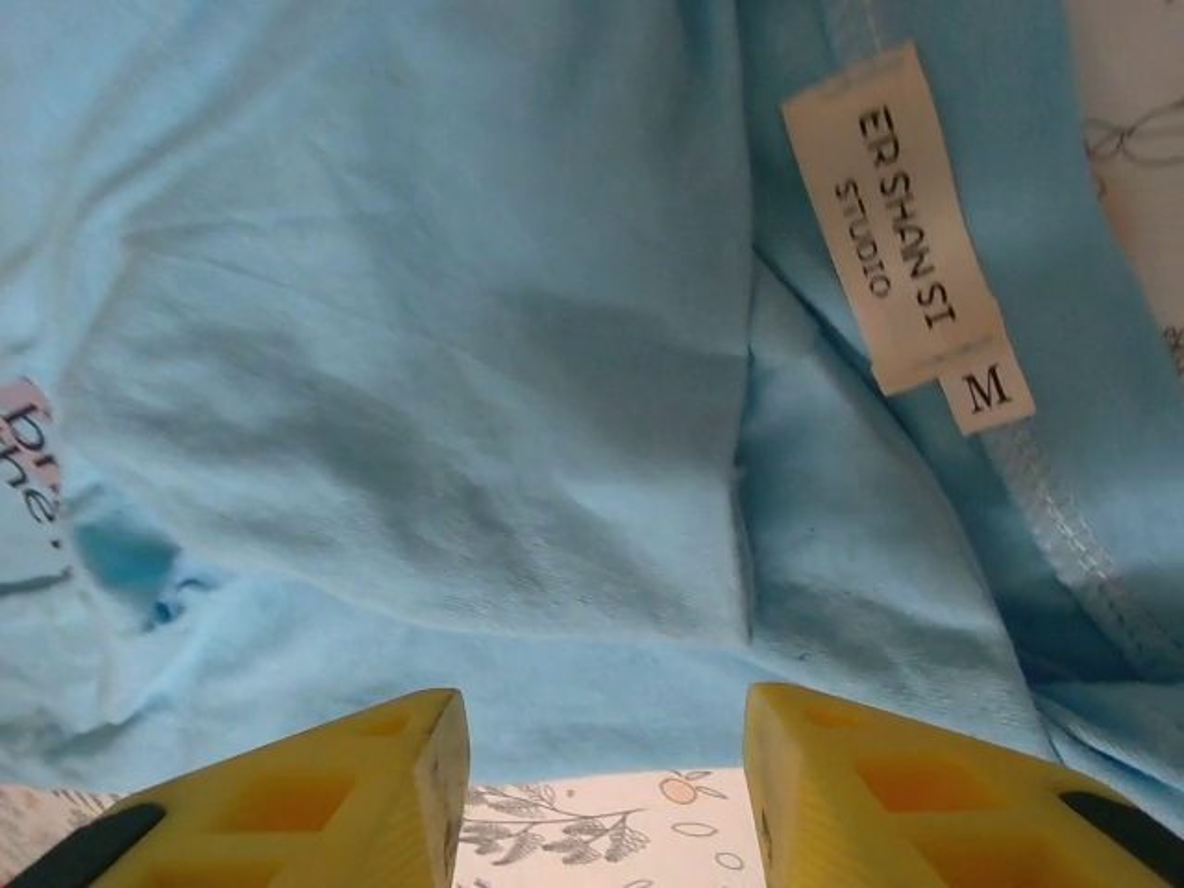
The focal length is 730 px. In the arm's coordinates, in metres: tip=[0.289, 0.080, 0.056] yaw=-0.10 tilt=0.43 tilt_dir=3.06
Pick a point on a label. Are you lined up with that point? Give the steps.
Label: pixel (864, 130)
Going straight down, the gripper lands at: (666, 612)
Error right in the image ≈ 0.019 m
Error up in the image ≈ 0.068 m
Image right, in the arm's axes = (cos(yaw), sin(yaw)) = (cos(-0.10), sin(-0.10)) = (0.995, -0.100)
Image up, in the arm's axes = (-sin(yaw), cos(yaw)) = (0.100, 0.995)
Move = error right · image right + error up · image up = 0.019 · (0.995, -0.100) + 0.068 · (0.100, 0.995) = (0.026, 0.066) m
New position = tip + move = (0.289, 0.080) + (0.026, 0.066) = (0.315, 0.146) m
Distance to move = √(0.026² + 0.066²) = 0.071 m
Lined up (within 0.02 m)? 0.071 ≥ 0.02, so no
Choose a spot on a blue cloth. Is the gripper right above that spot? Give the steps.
Blue cloth: pixel (430, 319)
Going straight down, the gripper lands at: (666, 612)
Error right in the image ≈ -0.044 m
Error up in the image ≈ 0.040 m
Image right, in the arm's axes = (cos(yaw), sin(yaw)) = (cos(-0.10), sin(-0.10)) = (0.995, -0.100)
Image up, in the arm's axes = (-sin(yaw), cos(yaw)) = (0.100, 0.995)
Move = error right · image right + error up · image up = -0.044 · (0.995, -0.100) + 0.040 · (0.100, 0.995) = (-0.040, 0.044) m
New position = tip + move = (0.289, 0.080) + (-0.040, 0.044) = (0.249, 0.124) m
Distance to move = √((-0.040)² + 0.044²) = 0.059 m
Lined up (within 0.02 m)? 0.059 ≥ 0.02, so no
